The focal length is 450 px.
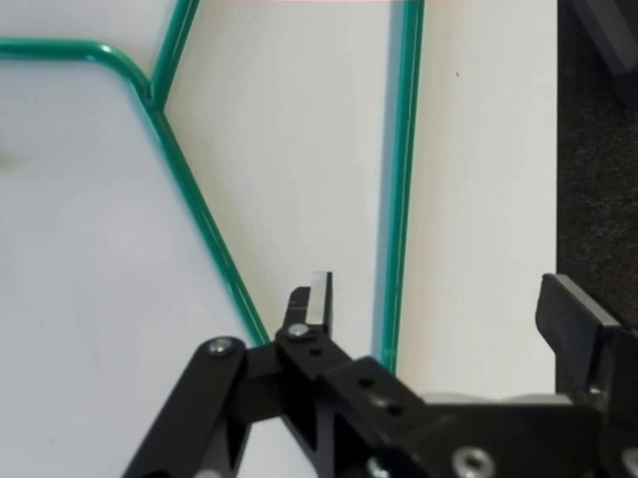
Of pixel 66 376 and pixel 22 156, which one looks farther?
pixel 66 376

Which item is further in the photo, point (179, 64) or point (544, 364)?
point (544, 364)

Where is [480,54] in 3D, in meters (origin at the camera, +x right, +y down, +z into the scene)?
(0.074, -0.085, 0.204)

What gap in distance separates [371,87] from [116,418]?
0.759 ft

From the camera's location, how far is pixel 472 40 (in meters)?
0.202

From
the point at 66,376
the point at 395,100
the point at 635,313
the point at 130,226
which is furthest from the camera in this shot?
the point at 635,313

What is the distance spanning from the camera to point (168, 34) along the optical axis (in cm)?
20.8

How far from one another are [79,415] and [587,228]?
101.6cm

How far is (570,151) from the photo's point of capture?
0.927 metres

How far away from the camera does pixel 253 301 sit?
244 mm

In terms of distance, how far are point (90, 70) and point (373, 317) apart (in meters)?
0.182

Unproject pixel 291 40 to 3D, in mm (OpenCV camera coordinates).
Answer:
(-12, -91, 208)

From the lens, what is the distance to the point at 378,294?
0.238 metres

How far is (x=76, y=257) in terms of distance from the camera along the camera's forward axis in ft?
0.798

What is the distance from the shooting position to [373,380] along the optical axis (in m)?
0.094

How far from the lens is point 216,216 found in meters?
0.233

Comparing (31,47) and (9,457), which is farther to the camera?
(9,457)

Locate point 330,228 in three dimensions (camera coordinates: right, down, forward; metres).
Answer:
(0.006, -0.006, 0.230)

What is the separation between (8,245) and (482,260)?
243 millimetres

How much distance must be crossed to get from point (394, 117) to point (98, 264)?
169mm

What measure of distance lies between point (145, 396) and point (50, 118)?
15.5 cm

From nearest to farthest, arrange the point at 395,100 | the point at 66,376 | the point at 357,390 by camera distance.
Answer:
the point at 357,390 → the point at 395,100 → the point at 66,376

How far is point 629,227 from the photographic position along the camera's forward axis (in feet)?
3.155
